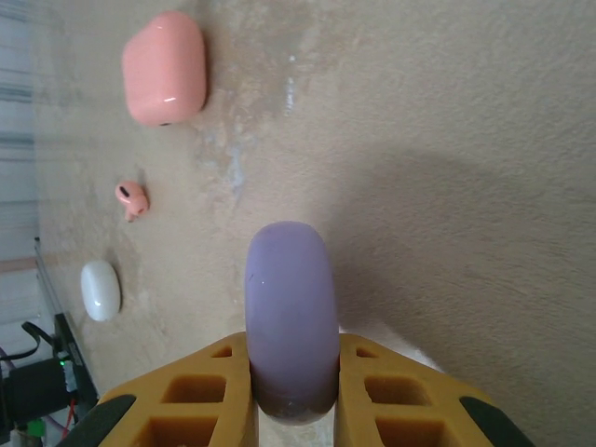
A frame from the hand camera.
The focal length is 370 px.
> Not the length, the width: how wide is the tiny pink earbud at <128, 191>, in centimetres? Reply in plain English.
The tiny pink earbud at <128, 191> is approximately 1.5 cm in width.
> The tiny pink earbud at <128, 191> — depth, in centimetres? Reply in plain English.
Seen from the camera, the tiny pink earbud at <128, 191> lies at a depth of 22.3 cm.
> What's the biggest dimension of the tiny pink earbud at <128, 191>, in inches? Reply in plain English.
End to end, the tiny pink earbud at <128, 191> spans about 0.9 in.
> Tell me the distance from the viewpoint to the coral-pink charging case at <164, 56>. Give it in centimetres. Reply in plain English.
The camera sees the coral-pink charging case at <164, 56> at a depth of 15.0 cm.
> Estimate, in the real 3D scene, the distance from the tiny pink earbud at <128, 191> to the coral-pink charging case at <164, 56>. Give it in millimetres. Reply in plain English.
The Euclidean distance from the tiny pink earbud at <128, 191> to the coral-pink charging case at <164, 56> measures 101 mm.
